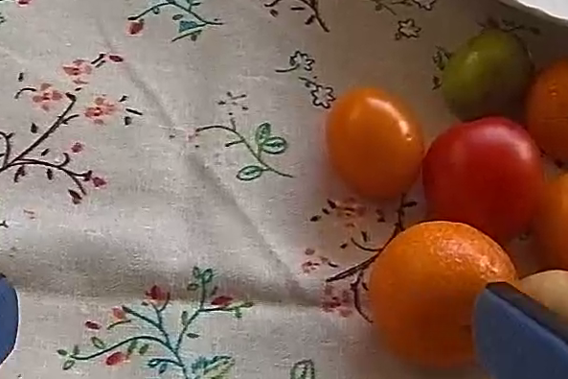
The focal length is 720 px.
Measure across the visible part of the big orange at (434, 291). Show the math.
Real span ≈ 4.2 cm
Endpoints: (400, 359), (468, 225)
Apparent span = sqrt((468 - 400)^2 + (359 - 225)^2) = 150 px
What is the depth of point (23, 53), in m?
0.256
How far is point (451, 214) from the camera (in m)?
0.211
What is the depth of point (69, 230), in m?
0.219
